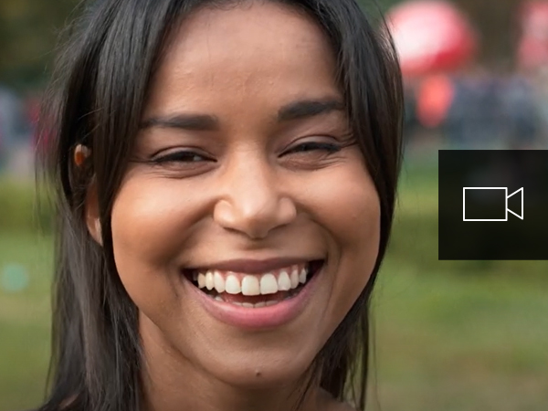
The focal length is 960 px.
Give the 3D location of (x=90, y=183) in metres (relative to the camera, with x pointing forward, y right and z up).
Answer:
(1.86, -0.35, 0.04)

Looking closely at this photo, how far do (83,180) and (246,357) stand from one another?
1.67 ft

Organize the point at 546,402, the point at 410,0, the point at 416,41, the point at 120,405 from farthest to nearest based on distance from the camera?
1. the point at 410,0
2. the point at 416,41
3. the point at 546,402
4. the point at 120,405

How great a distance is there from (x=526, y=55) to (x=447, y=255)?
6.08 meters

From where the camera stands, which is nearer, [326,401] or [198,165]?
[198,165]

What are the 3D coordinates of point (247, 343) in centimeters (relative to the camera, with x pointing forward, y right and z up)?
(163, -4, -24)

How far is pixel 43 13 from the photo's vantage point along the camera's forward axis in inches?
554

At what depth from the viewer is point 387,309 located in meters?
6.41

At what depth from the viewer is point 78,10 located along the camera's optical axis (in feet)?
6.70

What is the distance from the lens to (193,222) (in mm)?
1611

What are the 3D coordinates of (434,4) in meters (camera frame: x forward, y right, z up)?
(13.35, 2.23, 2.80)

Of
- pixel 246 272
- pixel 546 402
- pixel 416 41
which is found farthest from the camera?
pixel 416 41

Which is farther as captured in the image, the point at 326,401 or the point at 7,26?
the point at 7,26

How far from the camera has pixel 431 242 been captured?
852cm

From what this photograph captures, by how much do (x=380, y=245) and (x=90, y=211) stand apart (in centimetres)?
59

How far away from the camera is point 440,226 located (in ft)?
26.3

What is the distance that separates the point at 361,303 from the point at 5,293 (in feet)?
17.6

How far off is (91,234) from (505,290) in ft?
18.0

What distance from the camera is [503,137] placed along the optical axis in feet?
41.9

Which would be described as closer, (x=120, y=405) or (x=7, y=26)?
(x=120, y=405)

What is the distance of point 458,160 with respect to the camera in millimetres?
10242

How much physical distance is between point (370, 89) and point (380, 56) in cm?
12

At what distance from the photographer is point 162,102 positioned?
164cm
